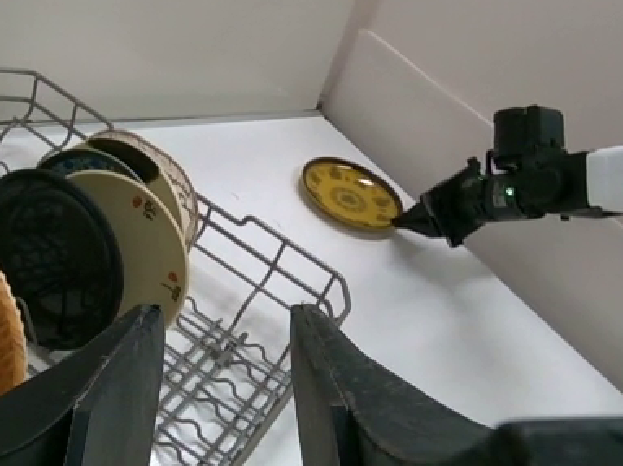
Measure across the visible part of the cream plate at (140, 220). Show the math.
Physical span ~ 12.8 cm
Edge pixels: (114, 173), (168, 323)
Span in pixels = sqrt((168 - 114)**2 + (323 - 173)**2) = 159 px
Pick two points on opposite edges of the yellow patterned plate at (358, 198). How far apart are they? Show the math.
Physical span ~ 14.1 cm
Edge pixels: (306, 164), (391, 221)
Span in pixels = sqrt((391 - 306)**2 + (221 - 164)**2) = 102 px
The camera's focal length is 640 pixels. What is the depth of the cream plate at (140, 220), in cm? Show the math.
Distance from the camera = focal length * physical span / span in pixels = 640 * 12.8 / 159 = 51.5 cm
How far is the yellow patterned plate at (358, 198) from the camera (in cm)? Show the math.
Distance from the camera = focal length * physical span / span in pixels = 640 * 14.1 / 102 = 88.5 cm
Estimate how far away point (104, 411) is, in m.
0.091
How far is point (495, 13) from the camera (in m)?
0.847
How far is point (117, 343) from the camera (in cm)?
11.3
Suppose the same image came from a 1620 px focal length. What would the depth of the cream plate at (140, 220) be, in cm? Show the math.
Distance from the camera = focal length * physical span / span in pixels = 1620 * 12.8 / 159 = 130.4 cm
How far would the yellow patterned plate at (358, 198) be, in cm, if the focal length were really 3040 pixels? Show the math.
Distance from the camera = focal length * physical span / span in pixels = 3040 * 14.1 / 102 = 420.2 cm
